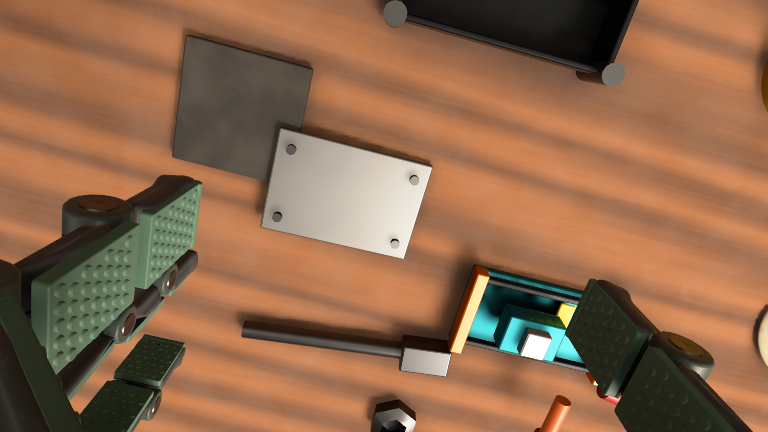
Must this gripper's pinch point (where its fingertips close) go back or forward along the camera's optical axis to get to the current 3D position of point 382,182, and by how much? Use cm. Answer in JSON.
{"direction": "forward", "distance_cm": 23.2}

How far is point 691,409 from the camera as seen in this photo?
114 millimetres

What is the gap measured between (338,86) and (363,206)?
10.1cm

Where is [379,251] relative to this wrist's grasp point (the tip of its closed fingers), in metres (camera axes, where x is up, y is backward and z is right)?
(-0.016, -0.255, -0.007)

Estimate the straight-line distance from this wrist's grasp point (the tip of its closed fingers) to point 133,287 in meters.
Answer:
0.08

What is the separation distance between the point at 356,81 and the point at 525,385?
0.34 m

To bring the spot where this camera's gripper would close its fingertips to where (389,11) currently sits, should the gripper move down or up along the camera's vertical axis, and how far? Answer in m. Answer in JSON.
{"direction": "up", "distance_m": 0.152}

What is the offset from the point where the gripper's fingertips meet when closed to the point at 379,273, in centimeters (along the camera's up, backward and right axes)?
(-3.7, -27.1, -0.7)

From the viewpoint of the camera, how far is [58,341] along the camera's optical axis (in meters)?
0.10

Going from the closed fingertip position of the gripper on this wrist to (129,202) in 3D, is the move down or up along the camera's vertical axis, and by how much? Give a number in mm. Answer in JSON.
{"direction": "up", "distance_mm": 20}

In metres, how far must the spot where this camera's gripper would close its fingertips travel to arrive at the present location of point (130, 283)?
0.08

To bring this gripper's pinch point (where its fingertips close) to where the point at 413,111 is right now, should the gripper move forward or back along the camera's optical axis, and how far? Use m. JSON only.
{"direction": "forward", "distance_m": 0.220}

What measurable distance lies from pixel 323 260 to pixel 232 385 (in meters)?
0.17

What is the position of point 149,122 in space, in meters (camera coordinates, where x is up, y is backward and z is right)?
(0.078, -0.396, -0.195)

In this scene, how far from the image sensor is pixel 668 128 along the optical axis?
39.1 centimetres

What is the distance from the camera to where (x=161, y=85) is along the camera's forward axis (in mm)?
385

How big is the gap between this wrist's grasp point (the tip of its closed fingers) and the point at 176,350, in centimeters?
17.2

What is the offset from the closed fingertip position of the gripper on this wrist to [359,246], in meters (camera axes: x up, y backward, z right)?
(-0.011, -0.252, -0.025)

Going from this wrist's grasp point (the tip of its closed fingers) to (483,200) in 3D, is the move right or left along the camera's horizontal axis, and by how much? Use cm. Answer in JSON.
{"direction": "right", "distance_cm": 8.3}

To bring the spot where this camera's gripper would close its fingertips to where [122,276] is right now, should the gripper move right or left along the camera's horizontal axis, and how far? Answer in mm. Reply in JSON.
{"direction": "left", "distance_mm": 69}
